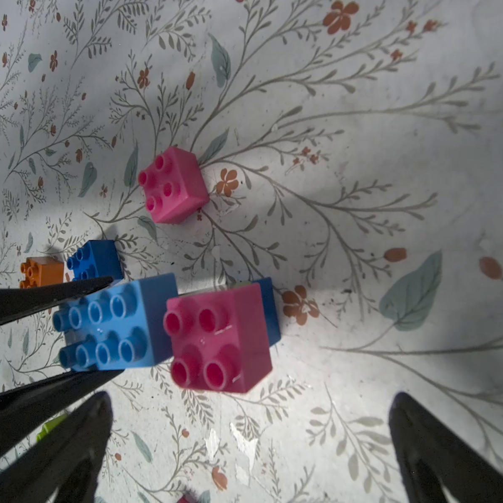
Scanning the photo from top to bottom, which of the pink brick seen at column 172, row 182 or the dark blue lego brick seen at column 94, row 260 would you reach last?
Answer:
The dark blue lego brick.
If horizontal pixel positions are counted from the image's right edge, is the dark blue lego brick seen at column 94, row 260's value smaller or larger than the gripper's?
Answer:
Larger.
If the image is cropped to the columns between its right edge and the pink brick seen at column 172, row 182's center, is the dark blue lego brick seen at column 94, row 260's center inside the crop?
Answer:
No.
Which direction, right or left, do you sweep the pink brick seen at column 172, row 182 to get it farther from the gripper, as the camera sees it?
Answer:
Left.
